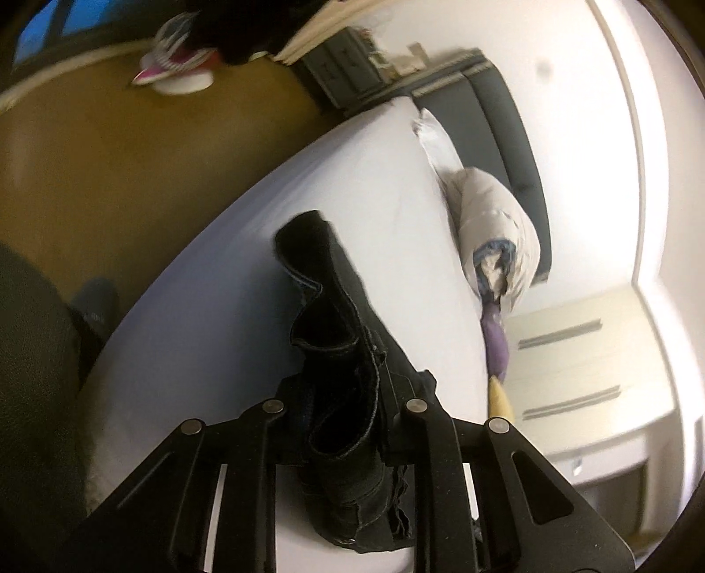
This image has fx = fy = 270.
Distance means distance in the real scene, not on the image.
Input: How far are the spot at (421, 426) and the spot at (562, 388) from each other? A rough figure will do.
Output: about 3.3m
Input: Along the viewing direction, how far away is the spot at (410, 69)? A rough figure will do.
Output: about 1.4m
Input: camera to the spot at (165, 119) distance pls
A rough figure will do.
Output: about 0.7m
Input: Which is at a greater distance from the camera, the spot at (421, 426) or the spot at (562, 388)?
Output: the spot at (562, 388)
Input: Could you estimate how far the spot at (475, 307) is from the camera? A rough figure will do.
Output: about 1.3m
